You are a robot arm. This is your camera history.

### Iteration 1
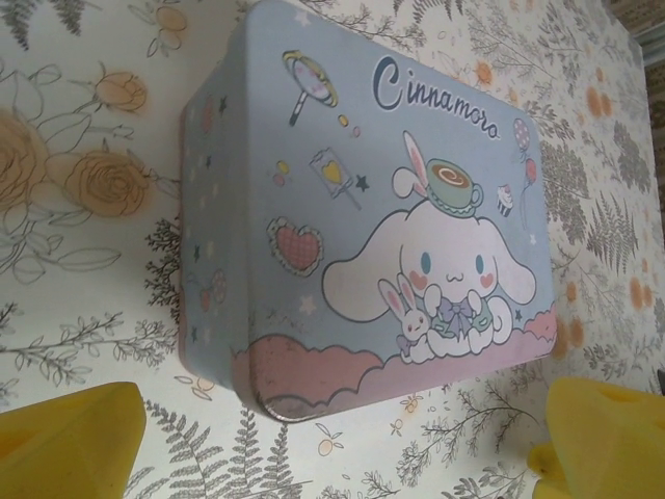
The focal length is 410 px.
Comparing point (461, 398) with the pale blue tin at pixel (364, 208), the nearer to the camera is the pale blue tin at pixel (364, 208).
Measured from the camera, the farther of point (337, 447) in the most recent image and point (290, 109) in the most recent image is point (337, 447) in the most recent image.

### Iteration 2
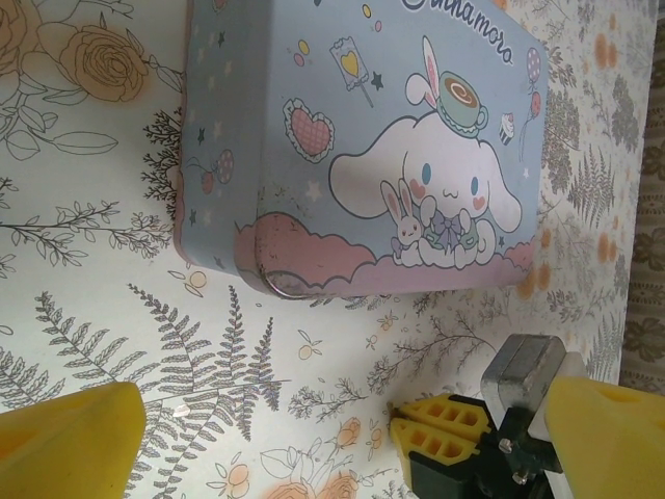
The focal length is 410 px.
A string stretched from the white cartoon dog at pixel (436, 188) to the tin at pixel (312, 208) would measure 6.3 centimeters.

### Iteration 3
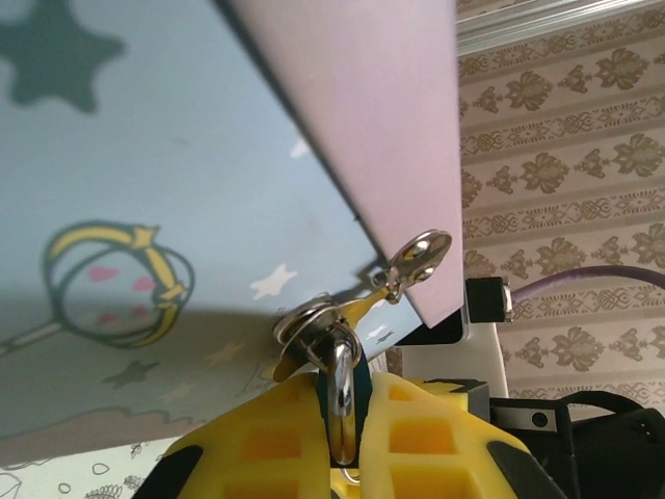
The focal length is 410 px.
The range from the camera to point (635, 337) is 60.0 centimeters.

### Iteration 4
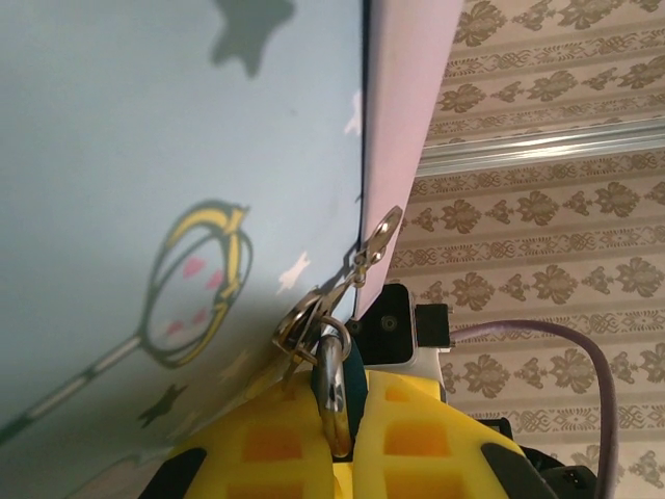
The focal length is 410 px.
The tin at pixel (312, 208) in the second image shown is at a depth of 12.2 centimeters.
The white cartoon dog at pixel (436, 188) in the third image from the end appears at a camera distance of 16.2 centimeters.
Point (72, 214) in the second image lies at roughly 14.6 centimeters from the camera.
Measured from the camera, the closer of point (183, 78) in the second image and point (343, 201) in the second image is point (343, 201) in the second image.
